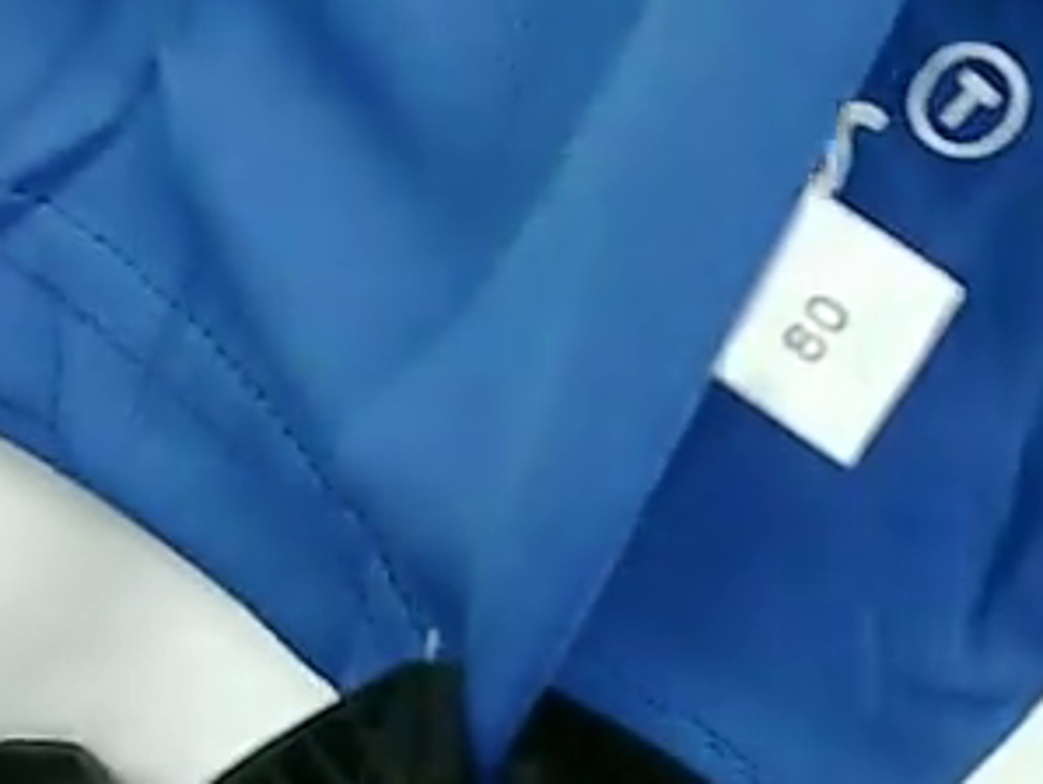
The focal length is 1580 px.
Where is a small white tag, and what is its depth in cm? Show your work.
Position in the image: (848, 313)
Edges: (773, 415), (892, 237)
Size in pixels = √((892 - 773)² + (415 - 237)²) = 214 px
True size ≈ 2.5 cm
Depth = focal length × true size / size in pixels = 1580 × 2.5 / 214 = 18.5 cm
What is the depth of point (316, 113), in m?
0.17
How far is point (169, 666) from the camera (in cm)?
20.9
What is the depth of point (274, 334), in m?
0.18
